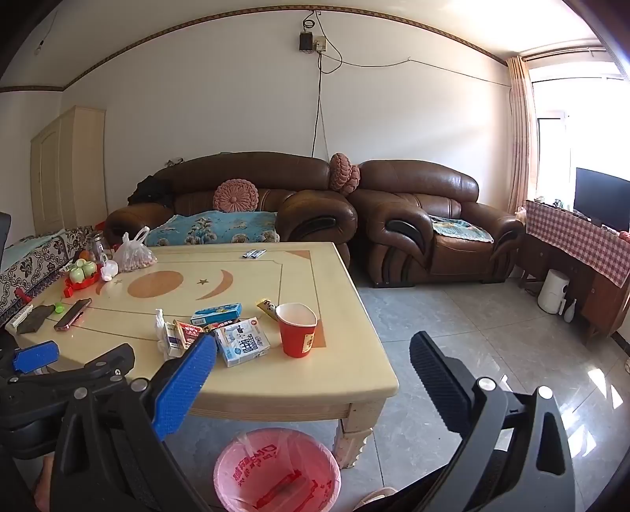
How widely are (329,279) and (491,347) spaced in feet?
3.470

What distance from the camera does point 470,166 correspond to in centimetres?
212.2

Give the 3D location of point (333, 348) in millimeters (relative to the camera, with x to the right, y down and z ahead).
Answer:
(42, 162, 459)

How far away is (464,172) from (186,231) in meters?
2.743

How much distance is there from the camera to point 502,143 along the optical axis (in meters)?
1.995

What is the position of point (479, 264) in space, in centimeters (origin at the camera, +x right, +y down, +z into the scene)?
(129.2, -1.0, 154.6)

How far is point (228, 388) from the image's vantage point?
35.3cm

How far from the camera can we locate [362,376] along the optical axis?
0.389 meters

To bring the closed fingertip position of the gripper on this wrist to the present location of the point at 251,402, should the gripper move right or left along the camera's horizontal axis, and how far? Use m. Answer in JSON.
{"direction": "left", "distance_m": 0.102}

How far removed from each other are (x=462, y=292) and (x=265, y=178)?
5.950 ft

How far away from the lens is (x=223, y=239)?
140.3 centimetres

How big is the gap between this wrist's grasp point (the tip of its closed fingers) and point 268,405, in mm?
304

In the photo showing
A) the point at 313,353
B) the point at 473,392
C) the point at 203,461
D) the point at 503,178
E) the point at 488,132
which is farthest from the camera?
the point at 503,178

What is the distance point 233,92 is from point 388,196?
175.5cm

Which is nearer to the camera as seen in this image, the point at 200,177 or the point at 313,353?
the point at 313,353

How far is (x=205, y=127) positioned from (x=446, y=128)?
2.474 m

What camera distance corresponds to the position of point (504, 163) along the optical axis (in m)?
2.089

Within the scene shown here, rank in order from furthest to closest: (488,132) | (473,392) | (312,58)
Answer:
(488,132) > (312,58) > (473,392)

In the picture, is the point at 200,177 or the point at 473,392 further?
the point at 200,177

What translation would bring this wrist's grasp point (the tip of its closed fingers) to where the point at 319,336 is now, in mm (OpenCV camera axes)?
(15, 111, 367)

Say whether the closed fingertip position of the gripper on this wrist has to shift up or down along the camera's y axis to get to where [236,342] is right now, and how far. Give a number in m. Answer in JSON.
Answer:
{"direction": "down", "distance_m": 0.097}

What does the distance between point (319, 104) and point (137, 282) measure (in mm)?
2102

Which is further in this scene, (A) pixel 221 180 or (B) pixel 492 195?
(B) pixel 492 195

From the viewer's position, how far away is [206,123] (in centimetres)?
189.7

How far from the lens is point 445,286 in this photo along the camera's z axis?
5.482ft

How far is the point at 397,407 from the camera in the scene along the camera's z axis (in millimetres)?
769

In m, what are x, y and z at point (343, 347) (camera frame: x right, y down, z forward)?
(0.062, 0.162, 0.462)
